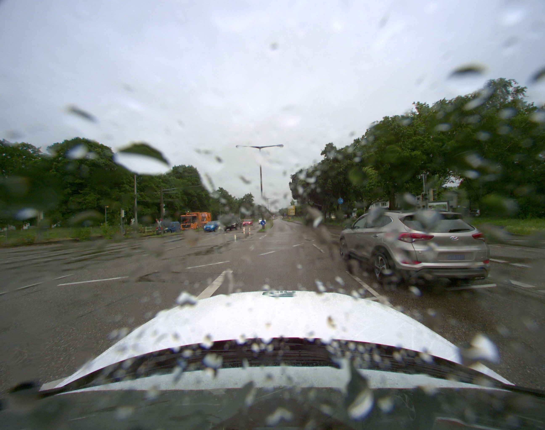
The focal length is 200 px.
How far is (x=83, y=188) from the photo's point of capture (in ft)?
136

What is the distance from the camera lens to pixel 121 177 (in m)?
38.2

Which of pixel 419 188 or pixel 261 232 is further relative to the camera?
pixel 419 188

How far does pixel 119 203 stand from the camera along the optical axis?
36114 millimetres

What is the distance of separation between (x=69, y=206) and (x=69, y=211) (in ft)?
8.70

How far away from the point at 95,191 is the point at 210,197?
38.1 metres

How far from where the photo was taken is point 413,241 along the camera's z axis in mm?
3656

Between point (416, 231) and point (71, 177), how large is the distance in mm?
48054

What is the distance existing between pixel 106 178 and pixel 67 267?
3766 centimetres

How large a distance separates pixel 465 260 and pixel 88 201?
4555 cm

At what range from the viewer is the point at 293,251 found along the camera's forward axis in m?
8.94

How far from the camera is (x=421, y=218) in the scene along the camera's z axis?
11.9ft

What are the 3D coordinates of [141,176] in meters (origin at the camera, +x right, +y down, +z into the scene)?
(-29.91, -8.29, 45.23)

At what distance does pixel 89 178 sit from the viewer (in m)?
35.5

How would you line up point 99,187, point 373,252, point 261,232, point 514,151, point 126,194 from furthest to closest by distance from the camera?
point 126,194
point 99,187
point 514,151
point 261,232
point 373,252

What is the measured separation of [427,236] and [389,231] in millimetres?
753

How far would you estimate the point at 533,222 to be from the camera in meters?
17.7

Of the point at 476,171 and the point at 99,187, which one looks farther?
the point at 99,187

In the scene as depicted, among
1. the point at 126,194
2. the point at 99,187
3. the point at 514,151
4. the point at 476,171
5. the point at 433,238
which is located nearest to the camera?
the point at 433,238

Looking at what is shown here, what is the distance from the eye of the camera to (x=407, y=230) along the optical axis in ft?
12.3

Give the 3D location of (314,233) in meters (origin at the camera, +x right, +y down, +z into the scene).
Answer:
(3.72, 1.88, 19.92)

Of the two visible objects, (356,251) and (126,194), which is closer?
(356,251)

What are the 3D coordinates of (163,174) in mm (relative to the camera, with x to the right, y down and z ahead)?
(-31392, -10779, 56503)
